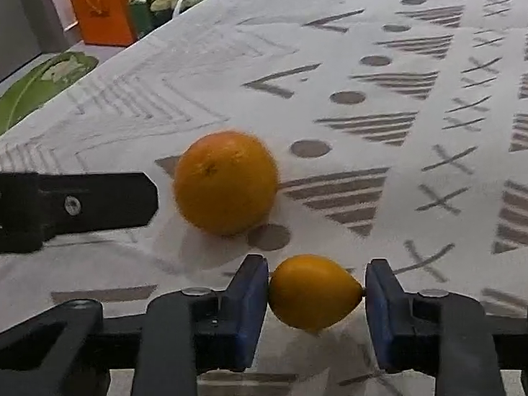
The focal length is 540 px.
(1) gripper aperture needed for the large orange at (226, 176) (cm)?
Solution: 4.2
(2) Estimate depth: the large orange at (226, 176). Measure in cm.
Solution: 20.6
